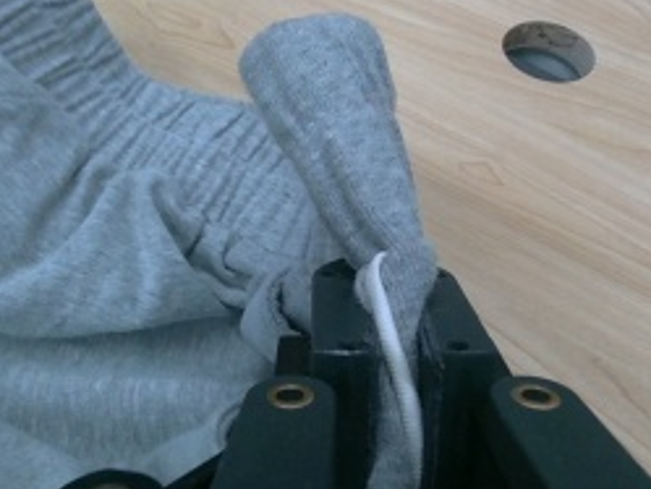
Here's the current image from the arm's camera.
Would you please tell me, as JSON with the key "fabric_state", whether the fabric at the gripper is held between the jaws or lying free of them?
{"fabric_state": "held between the jaws"}
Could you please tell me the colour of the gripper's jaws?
Black or very dark
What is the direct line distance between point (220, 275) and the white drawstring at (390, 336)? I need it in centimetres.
10.1
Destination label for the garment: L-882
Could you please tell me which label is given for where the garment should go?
The garment should go to the place labelled L-882.
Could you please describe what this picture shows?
A dark robotic gripper holds part of a grey garment with a gathered waistband and a white cord, above a light wood-grain surface with a round hole in it.
